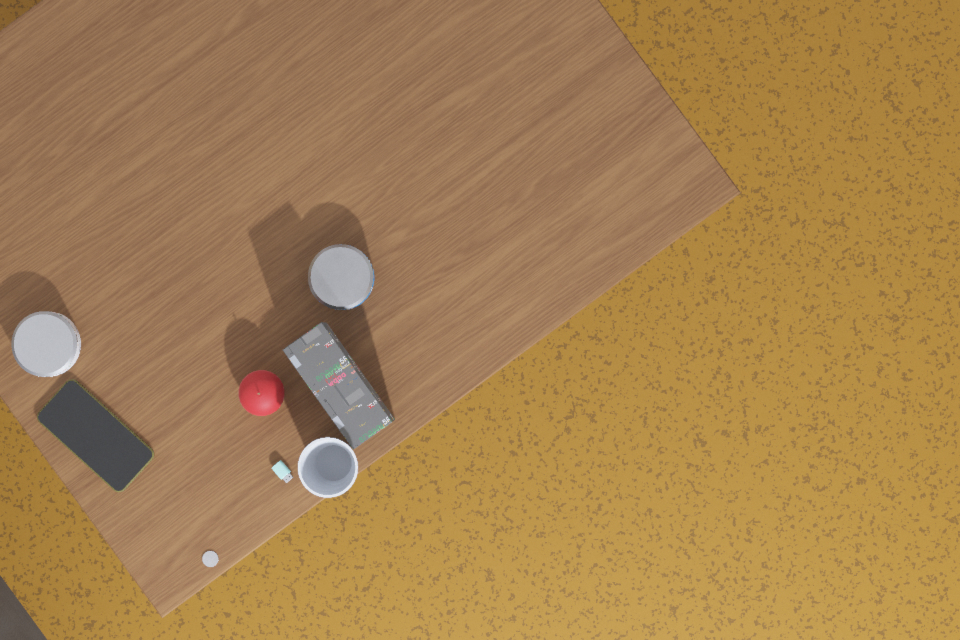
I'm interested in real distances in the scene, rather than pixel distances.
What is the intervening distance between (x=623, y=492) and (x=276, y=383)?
2.769 feet

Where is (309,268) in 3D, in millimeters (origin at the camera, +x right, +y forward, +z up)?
(-221, 2750, 67)

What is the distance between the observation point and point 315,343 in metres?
2.687

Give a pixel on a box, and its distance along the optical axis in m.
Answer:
[338, 384], 2.686 m

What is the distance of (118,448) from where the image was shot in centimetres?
277.1

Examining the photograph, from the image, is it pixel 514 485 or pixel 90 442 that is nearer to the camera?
pixel 90 442

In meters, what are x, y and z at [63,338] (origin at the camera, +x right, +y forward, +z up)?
(-0.539, 2.746, -0.024)

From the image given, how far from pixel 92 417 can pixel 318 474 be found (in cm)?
30.5

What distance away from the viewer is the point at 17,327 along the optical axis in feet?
9.016

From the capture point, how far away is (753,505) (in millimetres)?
3393

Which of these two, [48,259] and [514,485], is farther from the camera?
[514,485]

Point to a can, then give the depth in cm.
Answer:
[341,277], 274.6 cm

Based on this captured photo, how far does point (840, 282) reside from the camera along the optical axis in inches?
133.73

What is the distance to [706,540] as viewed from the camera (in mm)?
3392

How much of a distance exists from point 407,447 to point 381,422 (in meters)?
0.713

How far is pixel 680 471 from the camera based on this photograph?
339.4cm

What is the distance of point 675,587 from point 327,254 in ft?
3.177

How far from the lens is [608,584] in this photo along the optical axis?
11.127 feet
